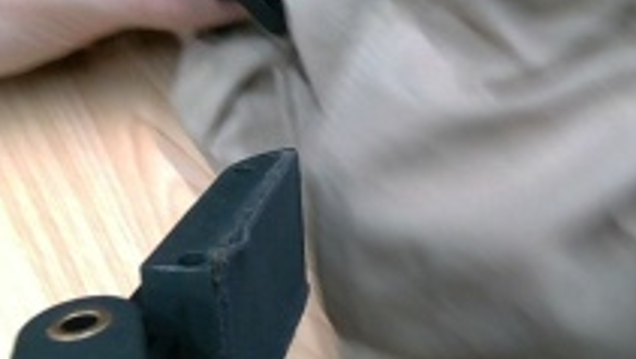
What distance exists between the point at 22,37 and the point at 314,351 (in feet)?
0.441

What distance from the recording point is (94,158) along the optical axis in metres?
0.226

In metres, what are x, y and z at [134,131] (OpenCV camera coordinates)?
(-0.059, -0.016, 0.231)

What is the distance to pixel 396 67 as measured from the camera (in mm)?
147

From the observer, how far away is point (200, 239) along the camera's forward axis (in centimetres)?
7.9

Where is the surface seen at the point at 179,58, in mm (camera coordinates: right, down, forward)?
(-47, -42, 242)

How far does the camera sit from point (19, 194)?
21.8 centimetres

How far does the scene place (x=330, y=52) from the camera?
15.5 cm

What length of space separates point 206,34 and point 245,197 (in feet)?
0.500

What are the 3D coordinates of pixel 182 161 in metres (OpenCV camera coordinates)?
(-0.042, -0.006, 0.221)

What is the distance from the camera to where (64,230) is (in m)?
0.210

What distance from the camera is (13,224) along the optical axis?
212 millimetres

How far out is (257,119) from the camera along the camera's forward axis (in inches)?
8.56

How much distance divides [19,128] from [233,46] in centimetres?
7.5

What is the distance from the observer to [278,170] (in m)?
0.096

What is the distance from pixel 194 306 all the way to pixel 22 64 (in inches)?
7.25
